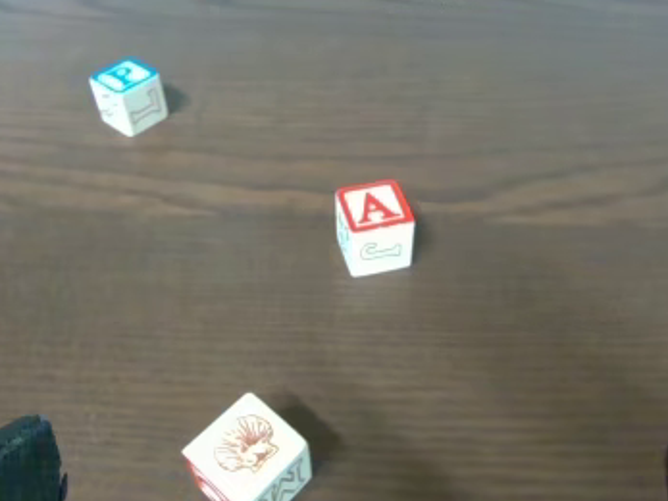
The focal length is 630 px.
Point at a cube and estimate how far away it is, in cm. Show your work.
Pixel: (374, 220)
Endpoints: (368, 183), (382, 270)
Apparent size = sqrt((382 - 368)^2 + (270 - 183)^2) = 88 px
Actual size: about 4.1 cm
Distance from the camera = focal length * actual size / apparent size = 630 * 4.1 / 88 = 29.4 cm
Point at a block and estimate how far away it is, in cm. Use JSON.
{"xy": [247, 455], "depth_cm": 20.3}
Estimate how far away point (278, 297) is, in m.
0.286
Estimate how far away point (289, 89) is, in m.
0.404
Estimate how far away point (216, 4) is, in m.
0.487
